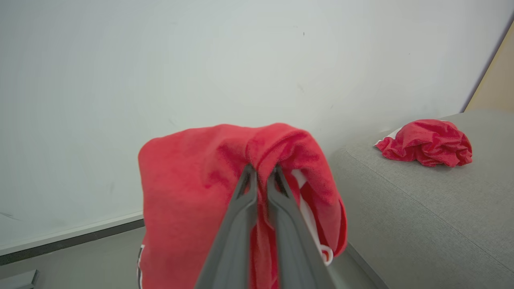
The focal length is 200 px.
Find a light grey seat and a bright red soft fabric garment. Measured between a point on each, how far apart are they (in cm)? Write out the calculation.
Light grey seat: pixel (431, 214), depth ≈ 37.8 cm
Bright red soft fabric garment: pixel (429, 141), depth ≈ 41.3 cm
Offset across the image ≈ 15.0 cm
Depth offset = 41.3 - 37.8 = 3.5 cm
Total distance = √(offset across the image² + depth offset²) = √(15.0² + 3.5²) = 15.4 cm
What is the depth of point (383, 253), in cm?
45.3
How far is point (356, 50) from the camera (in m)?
0.686
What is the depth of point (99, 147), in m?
0.504
